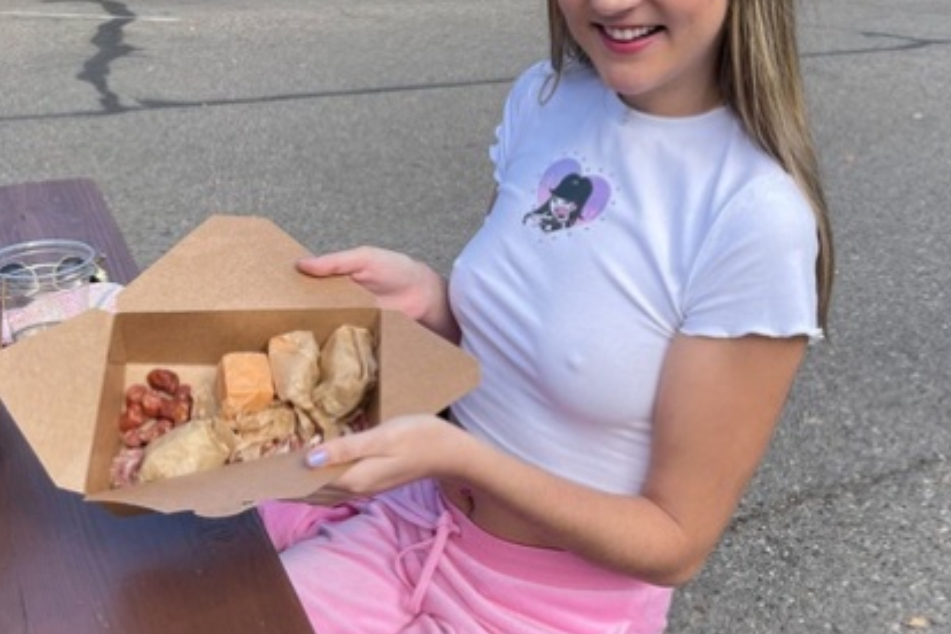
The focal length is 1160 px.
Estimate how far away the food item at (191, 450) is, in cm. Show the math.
Edges: (140, 462), (234, 442)
Actual size: about 10.6 cm
Size in pixels = sqrt((234 - 140)^2 + (462 - 442)^2) = 96 px
Depth = focal length * actual size / size in pixels = 1160 * 10.6 / 96 = 128.1 cm
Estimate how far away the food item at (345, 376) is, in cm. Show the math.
Edges: (356, 325), (337, 427)
Actual size: about 12.6 cm
Size in pixels = sqrt((356 - 337)^2 + (427 - 325)^2) = 104 px
Depth = focal length * actual size / size in pixels = 1160 * 12.6 / 104 = 140.5 cm
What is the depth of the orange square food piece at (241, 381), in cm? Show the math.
Edges: (235, 352), (235, 419)
Actual size: about 8.2 cm
Size in pixels = 419 - 352 = 67 px
Depth = focal length * actual size / size in pixels = 1160 * 8.2 / 67 = 142.0 cm
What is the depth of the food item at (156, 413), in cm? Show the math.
Edges: (150, 370), (150, 444)
Actual size: about 8.9 cm
Size in pixels = 444 - 370 = 74 px
Depth = focal length * actual size / size in pixels = 1160 * 8.9 / 74 = 139.5 cm
